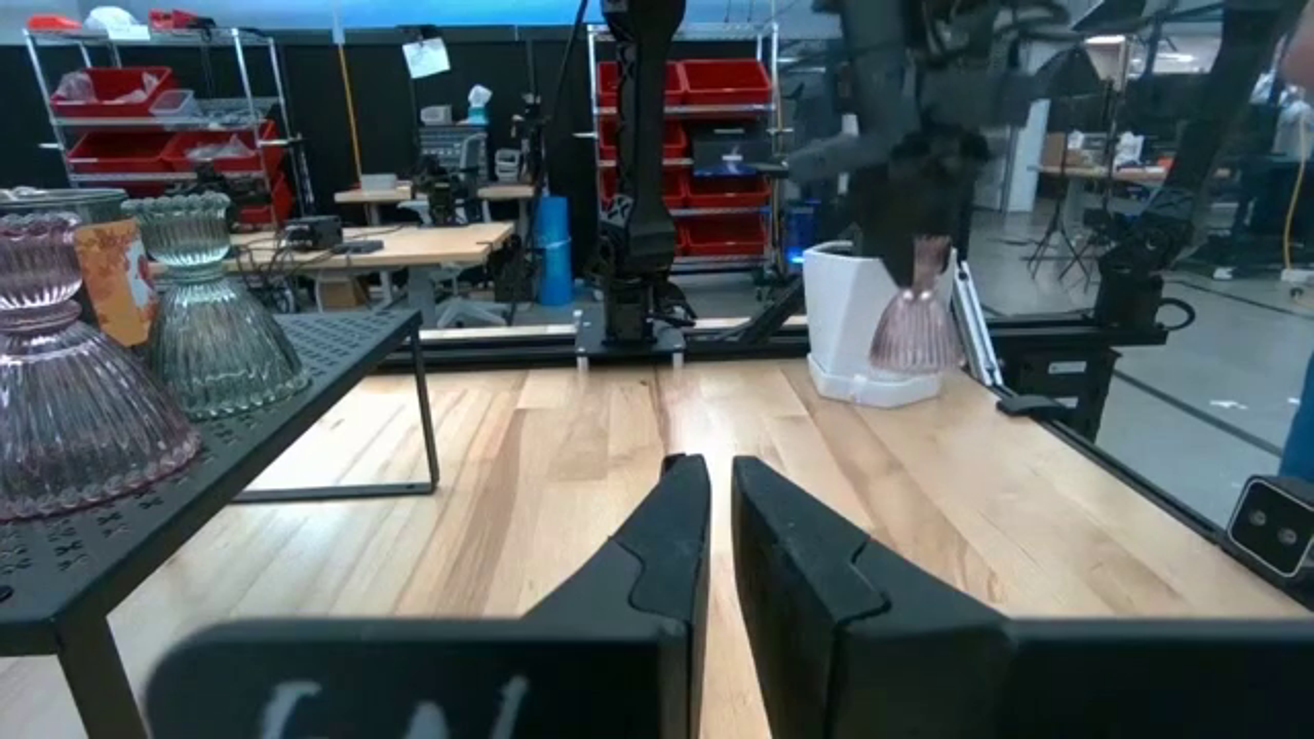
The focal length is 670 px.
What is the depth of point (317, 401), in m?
0.312
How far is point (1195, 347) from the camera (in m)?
2.989
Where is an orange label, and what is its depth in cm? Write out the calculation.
Position in the image: (111, 253)
Endpoints: (104, 224), (133, 343)
Apparent size = sqrt((133 - 104)^2 + (343 - 224)^2) = 122 px
Real size ≈ 5.3 cm
Depth = focal length * real size / apparent size = 670 * 5.3 / 122 = 29.1 cm
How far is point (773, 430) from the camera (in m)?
0.589
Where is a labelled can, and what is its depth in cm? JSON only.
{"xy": [116, 296], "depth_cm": 28.3}
